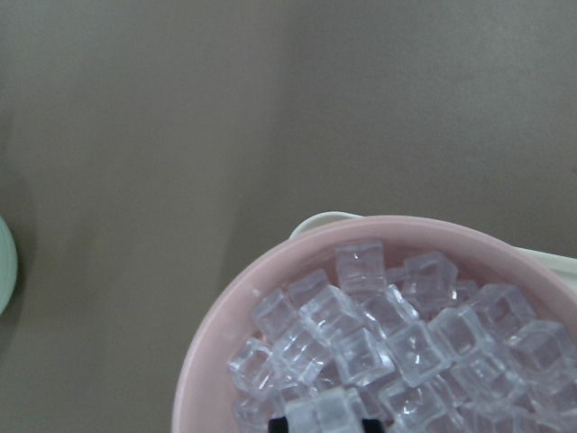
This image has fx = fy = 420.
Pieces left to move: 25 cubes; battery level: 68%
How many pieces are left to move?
25 cubes
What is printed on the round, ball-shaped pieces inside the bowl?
Nothing; the pieces are cubes, not balls.
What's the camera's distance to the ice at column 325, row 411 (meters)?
0.159 meters
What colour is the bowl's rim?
The bowl's rim is pale pink.
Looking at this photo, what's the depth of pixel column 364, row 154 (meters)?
0.296 meters
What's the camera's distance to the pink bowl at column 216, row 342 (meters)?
0.216 meters
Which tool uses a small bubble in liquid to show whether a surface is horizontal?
A spirit level uses a bubble to show whether a surface is horizontal.
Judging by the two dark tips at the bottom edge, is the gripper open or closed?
Open
